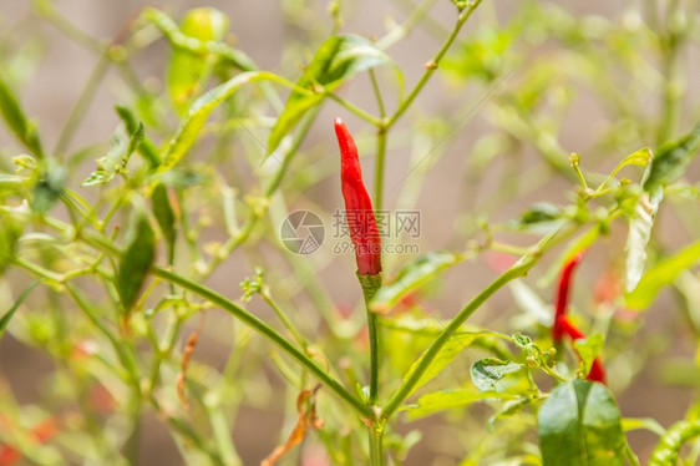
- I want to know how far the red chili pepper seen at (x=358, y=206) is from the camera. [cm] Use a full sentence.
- In camera coordinates, the red chili pepper seen at (x=358, y=206) has a depth of 31 centimeters.
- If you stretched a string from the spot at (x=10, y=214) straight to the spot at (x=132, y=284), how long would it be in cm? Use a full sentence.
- Measured point to point, the spot at (x=10, y=214) and the spot at (x=132, y=284) are 4 centimeters apart.
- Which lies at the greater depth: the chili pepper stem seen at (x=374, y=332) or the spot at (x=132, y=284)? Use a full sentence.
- Given the chili pepper stem seen at (x=374, y=332) and the spot at (x=132, y=284), the farther one from the lens is the chili pepper stem seen at (x=374, y=332).
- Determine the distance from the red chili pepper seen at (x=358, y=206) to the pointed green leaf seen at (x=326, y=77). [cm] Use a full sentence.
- The 3D distance between the red chili pepper seen at (x=358, y=206) and the pointed green leaf seen at (x=326, y=77) comes to 4 centimeters.
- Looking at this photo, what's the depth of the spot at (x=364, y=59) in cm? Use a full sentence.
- The camera's distance to the spot at (x=364, y=59) comes out to 32 centimeters.
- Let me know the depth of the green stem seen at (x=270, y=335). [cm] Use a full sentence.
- Looking through the camera, the green stem seen at (x=270, y=335) is about 29 centimeters away.
